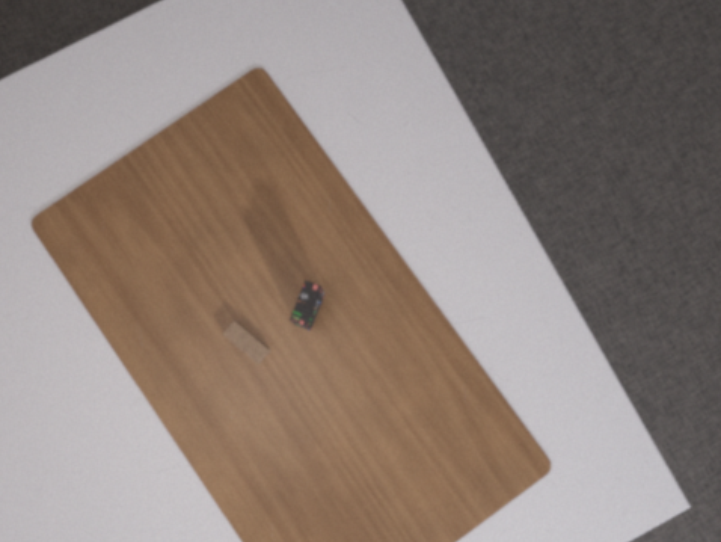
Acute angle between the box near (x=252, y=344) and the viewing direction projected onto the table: 55°
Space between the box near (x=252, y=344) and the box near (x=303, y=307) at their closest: 37mm
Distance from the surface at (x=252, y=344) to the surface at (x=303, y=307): 85mm
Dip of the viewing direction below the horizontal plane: 80°
